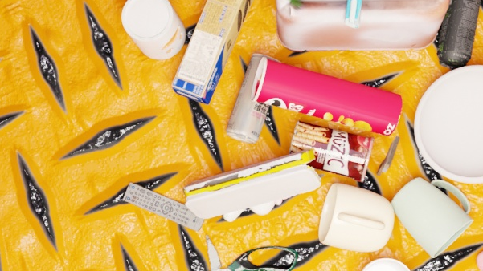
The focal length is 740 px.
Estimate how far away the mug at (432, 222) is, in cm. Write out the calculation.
Opposite edges: (408, 182), (458, 237)
True size ~ 11.4 cm
Apparent size = sqrt((458 - 408)**2 + (237 - 182)**2) = 74 px
Distance from the camera = focal length * true size / apparent size = 740 * 11.4 / 74 = 114.0 cm
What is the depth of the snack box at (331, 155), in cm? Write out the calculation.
Opposite edges: (291, 142), (369, 160)
True size ~ 12.4 cm
Apparent size = sqrt((369 - 291)**2 + (160 - 142)**2) = 80 px
Distance from the camera = focal length * true size / apparent size = 740 * 12.4 / 80 = 114.7 cm
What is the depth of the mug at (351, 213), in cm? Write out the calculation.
Opposite edges: (321, 211), (393, 228)
True size ~ 11.0 cm
Apparent size = sqrt((393 - 321)**2 + (228 - 211)**2) = 74 px
Distance from the camera = focal length * true size / apparent size = 740 * 11.0 / 74 = 110.0 cm
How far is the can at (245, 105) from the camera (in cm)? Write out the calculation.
Opposite edges: (268, 56), (240, 141)
True size ~ 14.1 cm
Apparent size = sqrt((268 - 240)**2 + (141 - 56)**2) = 89 px
Distance from the camera = focal length * true size / apparent size = 740 * 14.1 / 89 = 117.2 cm
